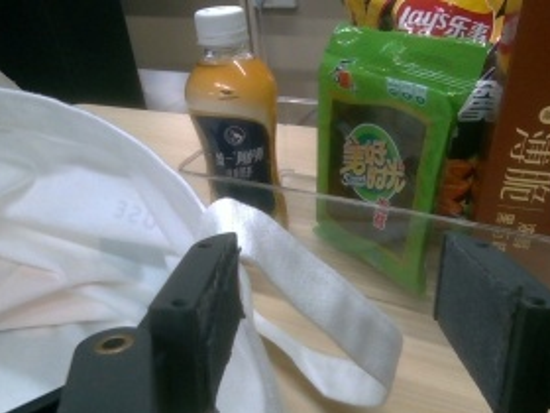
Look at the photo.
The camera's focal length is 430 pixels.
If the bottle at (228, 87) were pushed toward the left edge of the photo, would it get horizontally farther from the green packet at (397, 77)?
yes
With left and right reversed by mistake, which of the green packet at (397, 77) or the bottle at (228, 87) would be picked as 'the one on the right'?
the bottle
